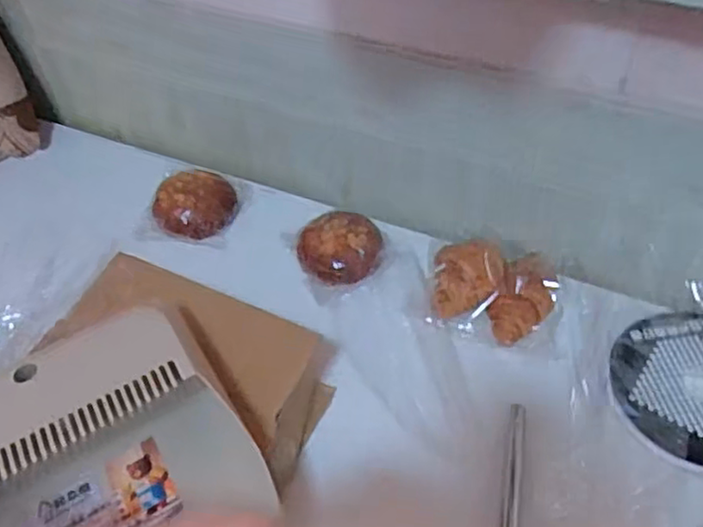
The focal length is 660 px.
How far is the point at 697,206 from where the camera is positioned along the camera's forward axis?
0.65m

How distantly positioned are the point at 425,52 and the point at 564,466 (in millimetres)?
435

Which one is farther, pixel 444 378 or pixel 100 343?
pixel 444 378

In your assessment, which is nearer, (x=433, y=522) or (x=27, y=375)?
(x=27, y=375)

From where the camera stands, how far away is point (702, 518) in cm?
58.2

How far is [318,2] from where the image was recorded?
69.5 cm

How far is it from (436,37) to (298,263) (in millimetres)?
307

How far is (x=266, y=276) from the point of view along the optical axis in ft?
2.66

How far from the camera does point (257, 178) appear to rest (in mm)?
947

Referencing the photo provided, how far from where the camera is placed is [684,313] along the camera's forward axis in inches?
28.16

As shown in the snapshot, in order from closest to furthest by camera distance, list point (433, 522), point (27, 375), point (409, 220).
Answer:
point (27, 375) < point (433, 522) < point (409, 220)

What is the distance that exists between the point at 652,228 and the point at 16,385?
2.013 feet

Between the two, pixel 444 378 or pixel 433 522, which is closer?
pixel 433 522

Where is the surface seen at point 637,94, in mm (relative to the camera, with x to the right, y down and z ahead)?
(260, -154, 604)

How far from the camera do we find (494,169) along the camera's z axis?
0.75 metres

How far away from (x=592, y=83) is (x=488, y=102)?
0.373 ft

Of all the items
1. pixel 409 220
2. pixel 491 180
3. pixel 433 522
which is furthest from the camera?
pixel 409 220

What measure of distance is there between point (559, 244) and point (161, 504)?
0.50 metres

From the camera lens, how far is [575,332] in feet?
2.31

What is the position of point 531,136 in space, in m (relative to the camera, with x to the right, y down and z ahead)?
(0.189, -0.134, 0.699)

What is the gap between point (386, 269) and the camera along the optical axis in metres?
0.78

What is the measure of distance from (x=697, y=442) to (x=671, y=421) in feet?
0.09

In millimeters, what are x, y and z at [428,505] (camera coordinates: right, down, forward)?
(71, 224, 615)
